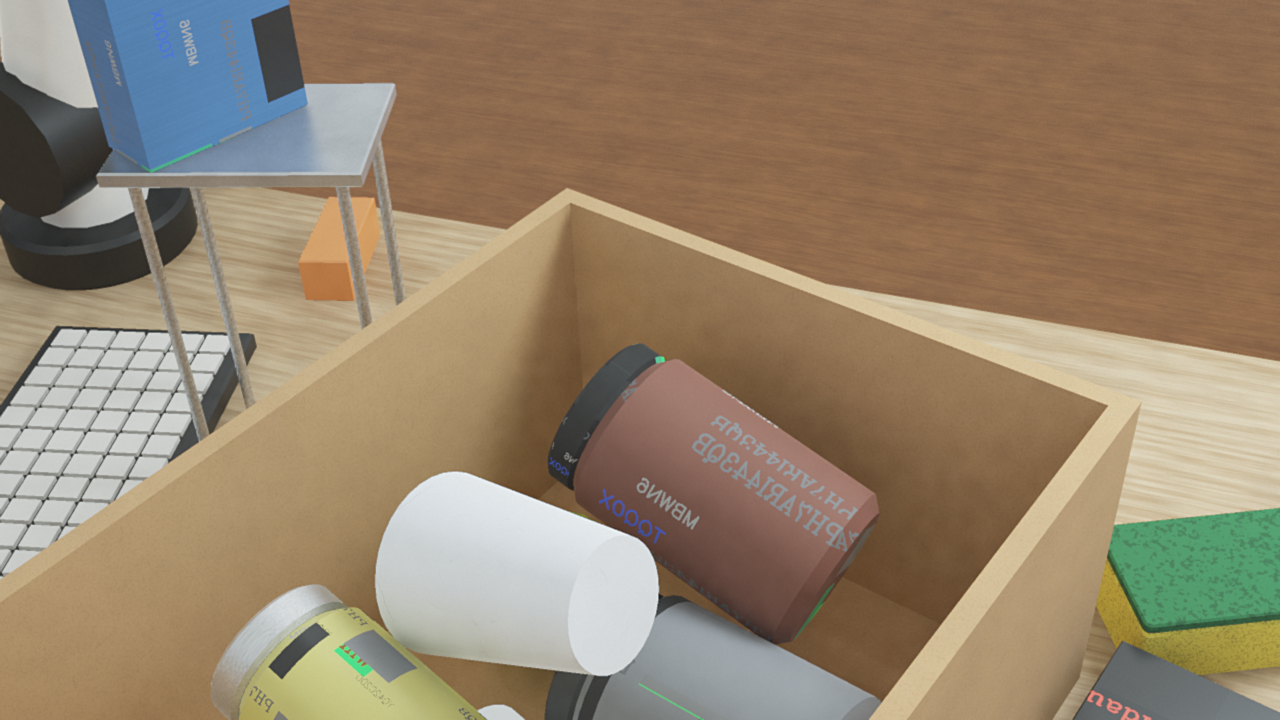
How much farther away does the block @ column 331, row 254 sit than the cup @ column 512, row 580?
Depth difference is 44.0 centimeters.

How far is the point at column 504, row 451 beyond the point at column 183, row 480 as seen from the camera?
That's about 18.1 centimeters.

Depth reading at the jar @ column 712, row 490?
Around 62.2 centimeters.

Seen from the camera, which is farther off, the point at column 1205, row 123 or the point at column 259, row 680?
Farther: the point at column 1205, row 123

